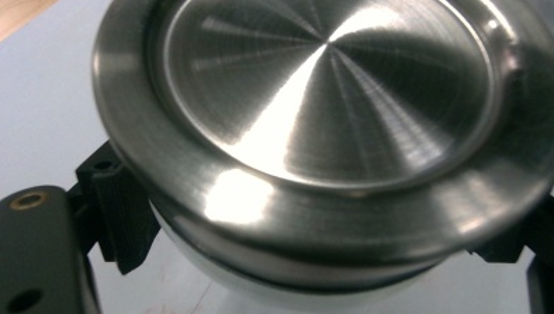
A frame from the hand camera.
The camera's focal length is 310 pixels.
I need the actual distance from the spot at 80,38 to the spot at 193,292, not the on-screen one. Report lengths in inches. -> ~10.3 inches
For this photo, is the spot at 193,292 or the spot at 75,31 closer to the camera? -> the spot at 193,292
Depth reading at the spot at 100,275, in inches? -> ~7.6 inches
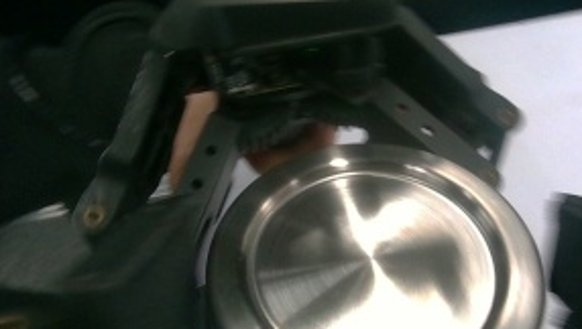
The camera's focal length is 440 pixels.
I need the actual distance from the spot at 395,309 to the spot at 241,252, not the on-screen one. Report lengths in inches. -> ~1.2 inches
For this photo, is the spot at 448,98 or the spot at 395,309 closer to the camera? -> the spot at 395,309
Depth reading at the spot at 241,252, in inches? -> ~3.3 inches
